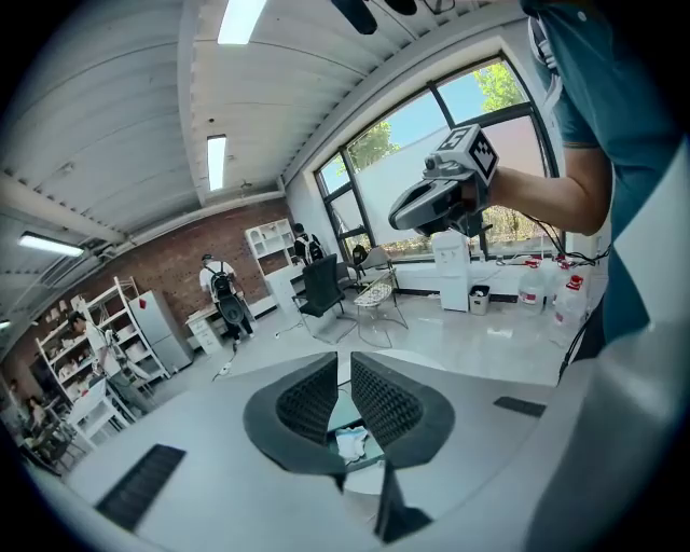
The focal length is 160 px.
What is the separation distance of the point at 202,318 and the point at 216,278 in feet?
3.506

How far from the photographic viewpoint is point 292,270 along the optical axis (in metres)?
3.971

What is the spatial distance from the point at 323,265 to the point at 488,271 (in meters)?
2.012

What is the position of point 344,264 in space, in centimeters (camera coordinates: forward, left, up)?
(314.1, -1.6, 18.7)

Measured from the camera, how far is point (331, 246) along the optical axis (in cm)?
392.1

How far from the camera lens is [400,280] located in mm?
2656

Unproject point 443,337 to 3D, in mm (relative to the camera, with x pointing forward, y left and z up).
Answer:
(1486, -1050, -671)

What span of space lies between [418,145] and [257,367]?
3.900 meters

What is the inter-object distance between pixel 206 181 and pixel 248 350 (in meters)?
3.296

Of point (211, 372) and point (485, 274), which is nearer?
point (485, 274)

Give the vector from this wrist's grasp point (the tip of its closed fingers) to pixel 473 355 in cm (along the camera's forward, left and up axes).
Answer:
(102.5, -115.6, -67.3)

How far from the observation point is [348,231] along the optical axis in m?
3.656

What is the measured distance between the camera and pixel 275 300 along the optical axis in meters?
3.841

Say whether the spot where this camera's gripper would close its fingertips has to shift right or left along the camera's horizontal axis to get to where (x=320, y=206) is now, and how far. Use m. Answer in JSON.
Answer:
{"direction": "left", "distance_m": 0.561}

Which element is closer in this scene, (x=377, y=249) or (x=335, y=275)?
(x=335, y=275)

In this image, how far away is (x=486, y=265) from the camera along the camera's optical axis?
5.415 feet

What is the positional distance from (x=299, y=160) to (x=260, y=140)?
3.612 feet

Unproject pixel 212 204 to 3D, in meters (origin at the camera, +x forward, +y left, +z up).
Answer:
(3.057, 3.088, 1.658)

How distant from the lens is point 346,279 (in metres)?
3.170

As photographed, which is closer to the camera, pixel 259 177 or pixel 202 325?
pixel 202 325

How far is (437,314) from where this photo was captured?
187.4 centimetres

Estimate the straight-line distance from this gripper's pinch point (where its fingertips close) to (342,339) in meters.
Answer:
2.135

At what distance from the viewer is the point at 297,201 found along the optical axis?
4015 millimetres

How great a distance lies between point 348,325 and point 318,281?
2.967 feet

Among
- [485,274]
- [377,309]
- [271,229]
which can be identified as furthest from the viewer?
[271,229]

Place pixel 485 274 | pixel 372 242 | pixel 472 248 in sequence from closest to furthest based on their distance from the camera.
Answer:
pixel 485 274 → pixel 472 248 → pixel 372 242

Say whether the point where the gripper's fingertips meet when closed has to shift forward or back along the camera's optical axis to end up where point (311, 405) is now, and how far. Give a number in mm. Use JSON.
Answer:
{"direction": "back", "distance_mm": 34}
